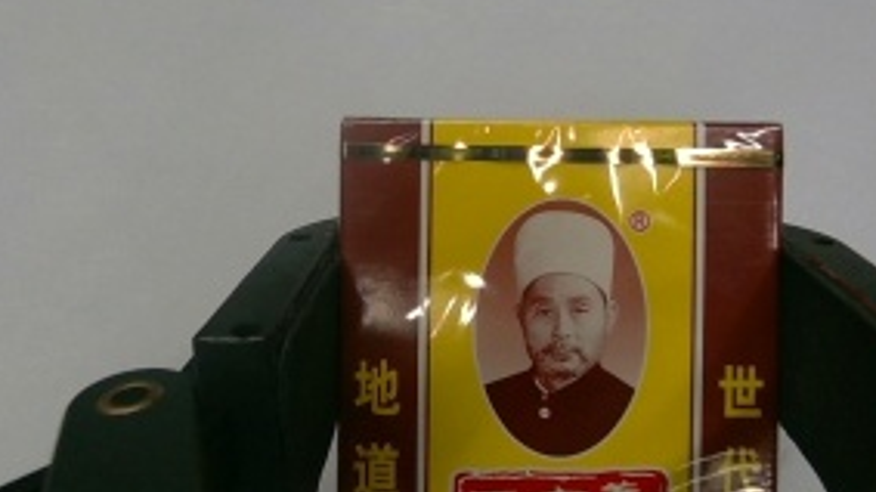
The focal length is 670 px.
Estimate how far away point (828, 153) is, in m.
0.173
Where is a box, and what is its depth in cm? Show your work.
Pixel: (555, 444)
Edge pixels: (345, 358), (776, 363)
Apparent span = √((776 - 345)² + (363 - 358)²) = 431 px
True span ≈ 5.3 cm
Distance from the camera = focal length · true span / apparent span = 670 · 5.3 / 431 = 8.2 cm
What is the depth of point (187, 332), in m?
0.160
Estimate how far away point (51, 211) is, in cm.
17.7
